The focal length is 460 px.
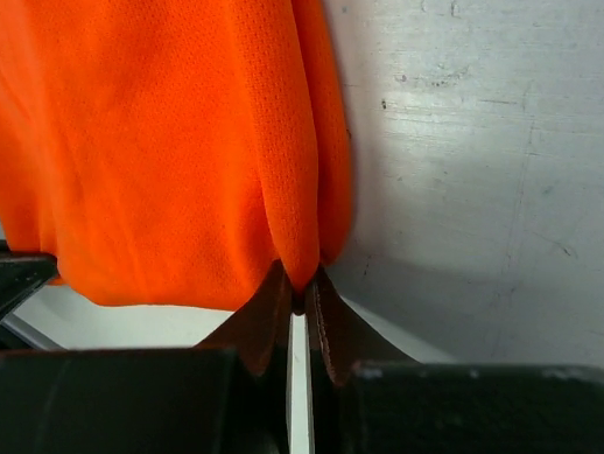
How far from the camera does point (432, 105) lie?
0.104 m

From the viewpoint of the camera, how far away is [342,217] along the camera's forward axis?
0.129 metres

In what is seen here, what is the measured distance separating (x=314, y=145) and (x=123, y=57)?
0.075 m

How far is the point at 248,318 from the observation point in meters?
0.095

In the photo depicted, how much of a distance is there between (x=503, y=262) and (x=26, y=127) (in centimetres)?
21.5

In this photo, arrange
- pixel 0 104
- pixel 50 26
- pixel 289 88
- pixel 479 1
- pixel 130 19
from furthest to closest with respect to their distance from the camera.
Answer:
pixel 0 104 > pixel 50 26 > pixel 130 19 > pixel 289 88 > pixel 479 1

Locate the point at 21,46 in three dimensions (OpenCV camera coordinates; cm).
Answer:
(-11.2, -7.2, 18.0)

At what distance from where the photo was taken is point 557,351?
0.112m

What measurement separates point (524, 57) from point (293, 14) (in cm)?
5.3

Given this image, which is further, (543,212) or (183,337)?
(183,337)

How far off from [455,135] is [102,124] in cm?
12.9

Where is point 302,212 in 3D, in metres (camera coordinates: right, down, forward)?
(0.000, -0.004, 0.122)

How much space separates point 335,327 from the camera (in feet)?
0.294

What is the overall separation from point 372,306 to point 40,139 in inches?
6.36

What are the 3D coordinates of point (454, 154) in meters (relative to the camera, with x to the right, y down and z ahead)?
(0.035, -0.017, 0.106)

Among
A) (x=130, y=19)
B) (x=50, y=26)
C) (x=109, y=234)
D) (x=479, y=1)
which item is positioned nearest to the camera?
(x=479, y=1)

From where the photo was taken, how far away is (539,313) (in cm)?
11.0

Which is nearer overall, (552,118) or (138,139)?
(552,118)

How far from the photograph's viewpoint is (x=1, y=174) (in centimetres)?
24.6

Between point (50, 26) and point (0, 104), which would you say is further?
point (0, 104)

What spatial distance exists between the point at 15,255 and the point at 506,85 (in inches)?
10.44

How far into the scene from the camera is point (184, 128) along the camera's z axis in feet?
0.486

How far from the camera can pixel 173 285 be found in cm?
18.3
